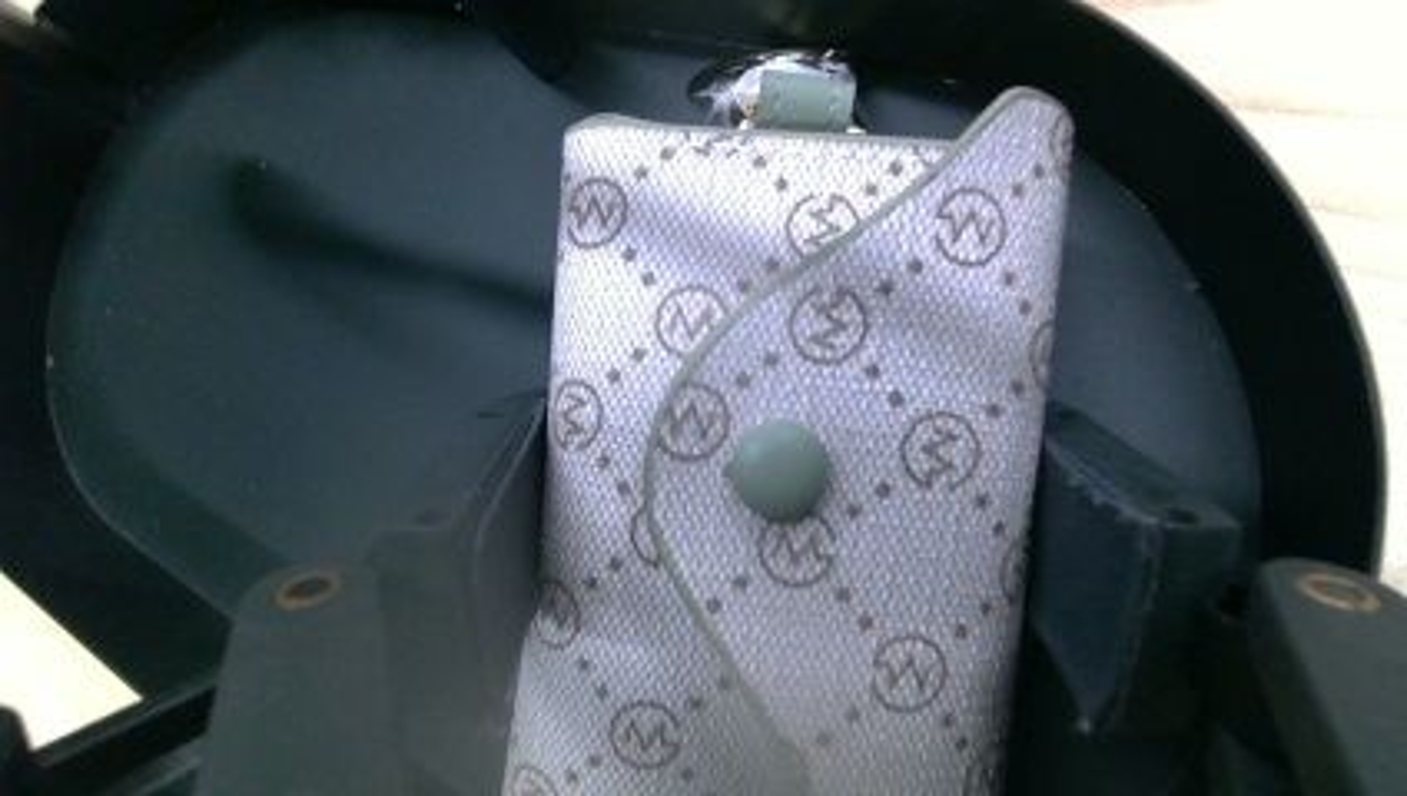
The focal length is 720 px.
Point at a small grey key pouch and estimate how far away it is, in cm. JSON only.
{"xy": [798, 462], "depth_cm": 6.6}
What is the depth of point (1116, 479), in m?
0.069
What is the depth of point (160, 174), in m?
0.199
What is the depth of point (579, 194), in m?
0.074
